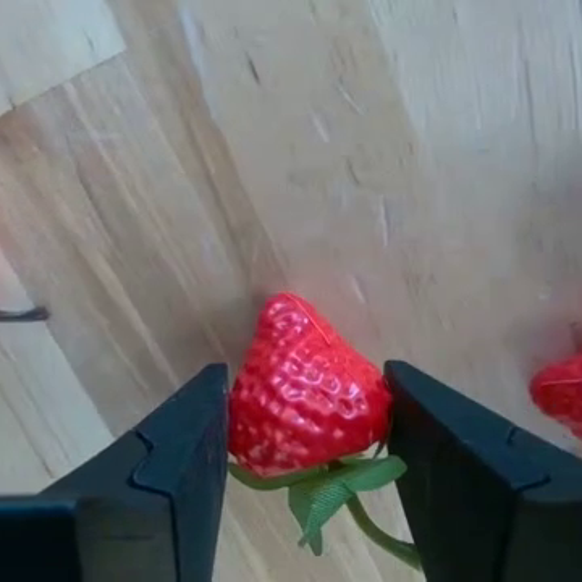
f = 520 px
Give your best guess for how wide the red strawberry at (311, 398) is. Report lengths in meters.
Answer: My estimate is 0.028 m.
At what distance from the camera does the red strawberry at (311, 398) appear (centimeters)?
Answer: About 9.1 cm from the camera.
